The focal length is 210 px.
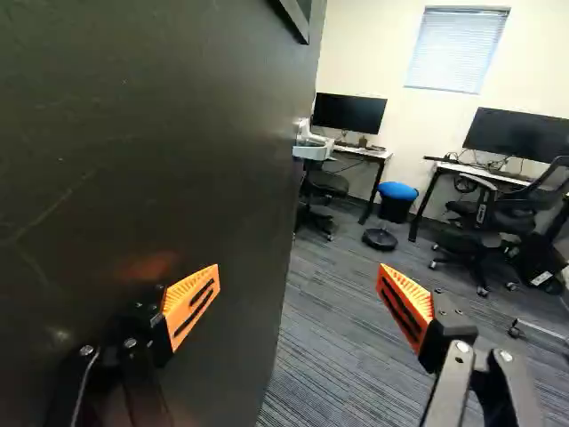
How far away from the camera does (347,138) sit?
2679 mm

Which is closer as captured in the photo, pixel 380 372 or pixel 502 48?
pixel 380 372

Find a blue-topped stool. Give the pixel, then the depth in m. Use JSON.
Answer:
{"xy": [397, 190], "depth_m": 1.715}

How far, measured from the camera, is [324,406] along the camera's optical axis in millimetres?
869

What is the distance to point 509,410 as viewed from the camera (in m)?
0.077

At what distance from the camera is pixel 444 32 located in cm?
195.5

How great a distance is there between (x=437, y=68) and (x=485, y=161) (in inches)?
40.92

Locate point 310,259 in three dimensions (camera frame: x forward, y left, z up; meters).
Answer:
(1.740, -0.152, -0.294)

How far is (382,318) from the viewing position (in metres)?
1.289

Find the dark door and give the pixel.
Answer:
[161, 133]

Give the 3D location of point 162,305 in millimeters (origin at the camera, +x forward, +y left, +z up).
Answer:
(127, 78, -49)

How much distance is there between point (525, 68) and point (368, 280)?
234.8 centimetres

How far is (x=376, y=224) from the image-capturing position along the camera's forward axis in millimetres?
2457

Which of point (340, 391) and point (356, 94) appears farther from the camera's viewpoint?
point (356, 94)

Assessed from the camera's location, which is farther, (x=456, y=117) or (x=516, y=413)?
(x=456, y=117)

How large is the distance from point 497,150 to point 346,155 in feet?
4.904

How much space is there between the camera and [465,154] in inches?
85.16

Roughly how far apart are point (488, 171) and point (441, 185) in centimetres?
46.2

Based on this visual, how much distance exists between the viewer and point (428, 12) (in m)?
1.965
